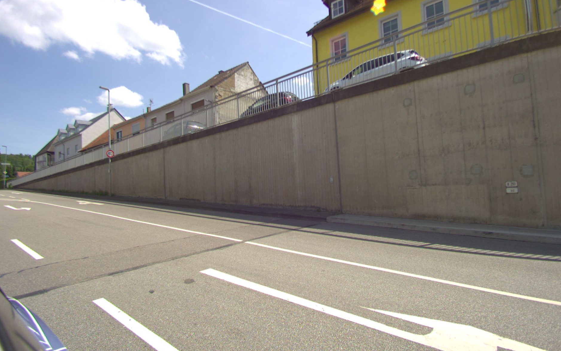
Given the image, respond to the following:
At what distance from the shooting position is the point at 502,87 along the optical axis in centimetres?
773

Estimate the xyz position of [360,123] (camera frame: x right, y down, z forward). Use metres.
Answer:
(2.66, -1.70, 10.06)

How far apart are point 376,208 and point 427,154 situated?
86.5 inches

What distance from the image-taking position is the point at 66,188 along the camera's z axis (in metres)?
31.3

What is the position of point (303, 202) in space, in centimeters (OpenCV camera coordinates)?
(88, 101, 1152)

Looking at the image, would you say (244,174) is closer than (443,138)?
No

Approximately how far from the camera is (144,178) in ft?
65.4

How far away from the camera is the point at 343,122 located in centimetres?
1042

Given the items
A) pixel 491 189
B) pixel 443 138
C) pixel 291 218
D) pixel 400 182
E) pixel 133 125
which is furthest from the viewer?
pixel 133 125

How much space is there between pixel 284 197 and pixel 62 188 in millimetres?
31010

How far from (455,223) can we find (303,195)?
16.8ft

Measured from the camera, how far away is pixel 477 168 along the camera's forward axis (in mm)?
8022

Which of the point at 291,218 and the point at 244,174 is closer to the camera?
the point at 291,218

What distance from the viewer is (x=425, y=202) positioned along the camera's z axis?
882 centimetres

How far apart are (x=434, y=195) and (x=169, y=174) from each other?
1437cm

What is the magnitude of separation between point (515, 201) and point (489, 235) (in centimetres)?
141

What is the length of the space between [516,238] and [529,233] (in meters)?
0.25

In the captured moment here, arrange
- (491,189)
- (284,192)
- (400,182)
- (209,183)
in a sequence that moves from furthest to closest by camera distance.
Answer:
(209,183) → (284,192) → (400,182) → (491,189)

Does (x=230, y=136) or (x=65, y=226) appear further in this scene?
(x=230, y=136)

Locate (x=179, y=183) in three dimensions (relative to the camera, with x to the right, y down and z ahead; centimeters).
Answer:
(-584, 43, 1714)

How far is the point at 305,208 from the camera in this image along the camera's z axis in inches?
450

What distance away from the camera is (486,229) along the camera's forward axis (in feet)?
23.2

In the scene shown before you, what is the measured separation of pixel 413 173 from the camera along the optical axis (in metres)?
9.00
